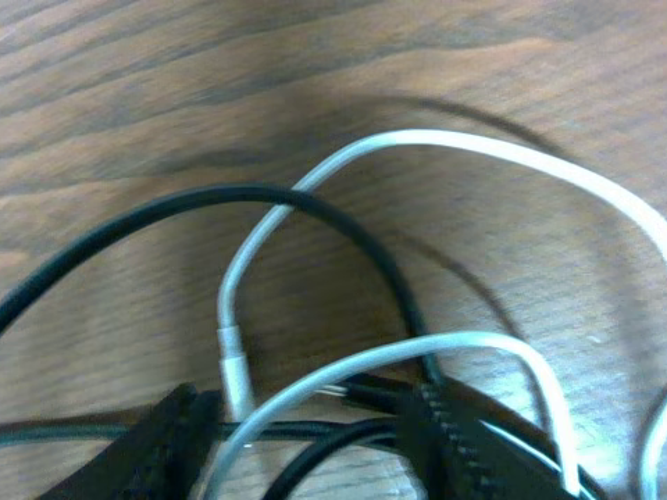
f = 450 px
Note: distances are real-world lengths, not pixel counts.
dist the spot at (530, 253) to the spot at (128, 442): 101 mm.
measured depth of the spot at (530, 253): 119 mm.
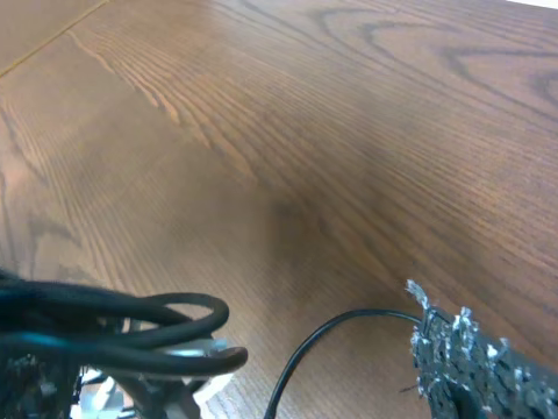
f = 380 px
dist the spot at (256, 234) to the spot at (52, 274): 234 mm.
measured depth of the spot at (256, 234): 354 mm.
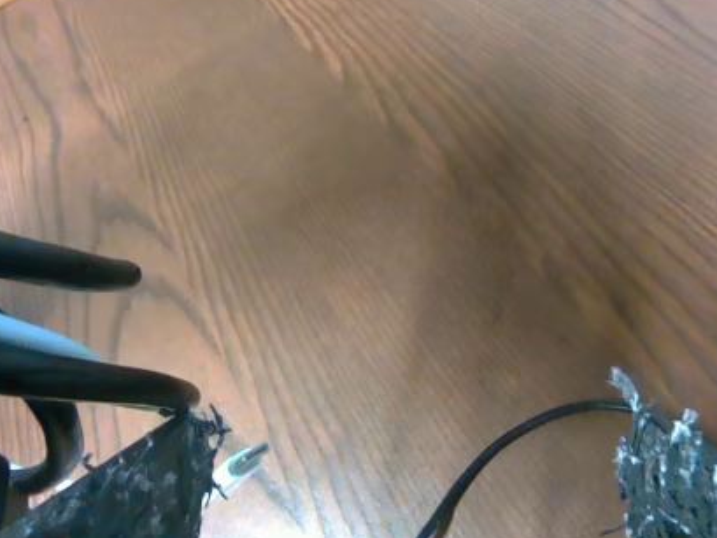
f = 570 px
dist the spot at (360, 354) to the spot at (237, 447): 84 mm.
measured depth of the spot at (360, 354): 328 mm.
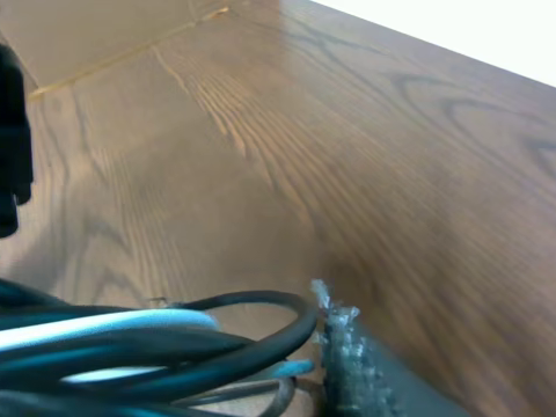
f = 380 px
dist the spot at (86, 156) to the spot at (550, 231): 596 mm.
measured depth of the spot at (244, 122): 554 mm.
